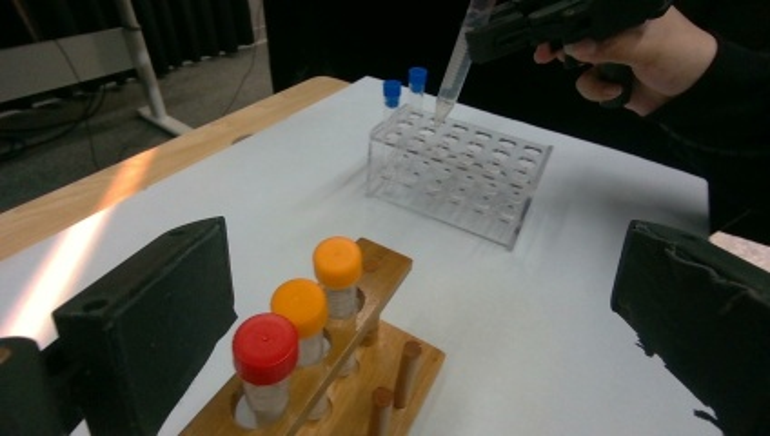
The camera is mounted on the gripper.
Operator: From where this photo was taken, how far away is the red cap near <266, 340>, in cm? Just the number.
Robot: 12.6
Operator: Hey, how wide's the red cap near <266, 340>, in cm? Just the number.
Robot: 2.0
